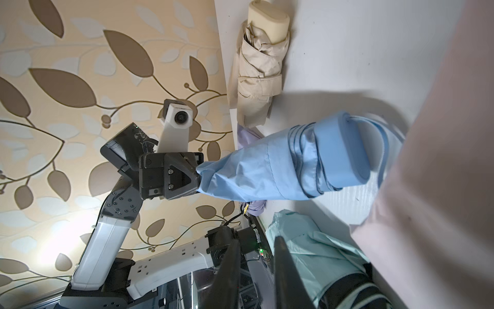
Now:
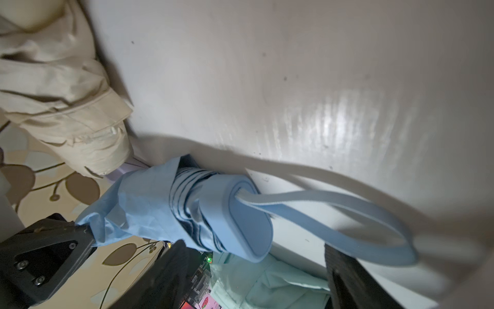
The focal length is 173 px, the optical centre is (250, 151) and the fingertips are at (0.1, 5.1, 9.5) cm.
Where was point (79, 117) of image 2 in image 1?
[263, 84]
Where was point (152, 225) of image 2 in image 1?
[261, 166]
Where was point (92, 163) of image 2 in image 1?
[248, 115]
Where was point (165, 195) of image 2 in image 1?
[285, 132]
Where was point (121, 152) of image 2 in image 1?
[260, 116]
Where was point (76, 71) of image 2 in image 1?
[276, 62]
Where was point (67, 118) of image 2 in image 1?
[259, 83]
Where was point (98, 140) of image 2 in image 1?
[259, 102]
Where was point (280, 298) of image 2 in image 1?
[318, 249]
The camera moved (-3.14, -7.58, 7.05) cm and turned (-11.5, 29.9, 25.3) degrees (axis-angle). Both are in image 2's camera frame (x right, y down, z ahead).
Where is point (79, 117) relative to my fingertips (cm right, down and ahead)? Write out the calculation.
Same point in image 1: (263, 84)
Lens distortion: small, but non-square pixels can throw off triangulation
Estimated depth ~ 10.1 cm
Right of the camera ~ -10.0 cm
Down from the camera ~ -1.8 cm
From the fingertips = (right, down, depth) - fingertips = (-10.0, -1.8, 10.1) - (0.1, 5.1, 9.5) = (-10.1, -6.9, 0.6) cm
Between the fingers? no
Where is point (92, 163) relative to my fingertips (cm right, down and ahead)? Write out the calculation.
Same point in image 1: (248, 115)
Lens distortion: small
Without the rotation = (248, 115) rotated by (11.5, -29.9, -25.3) degrees = (117, 95)
Parallax in y = 95 - 163 = -68 px
Pixels from centre = 95 - 151 = -56 px
Depth = (focal length * move down - pixels from centre * move ahead) / parallax = (173 * (-7.58) - (-56) * 7.05) / (-68) = (-1311.34 - (-394.8)) / (-68) = -916.54 / (-68) = 13.5 cm
Right of the camera = (x - centre x) * depth / focal length = (92 - 250) * 13.5 / 173 = -12.3 cm
Down from the camera = (y - centre y) * depth / focal length = (163 - 151) * 13.5 / 173 = 0.9 cm
From the fingertips = (right, down, depth) - fingertips = (-12.3, 0.9, 13.5) - (0.1, 5.1, 9.5) = (-12.4, -4.2, 4.0) cm
Between the fingers? no
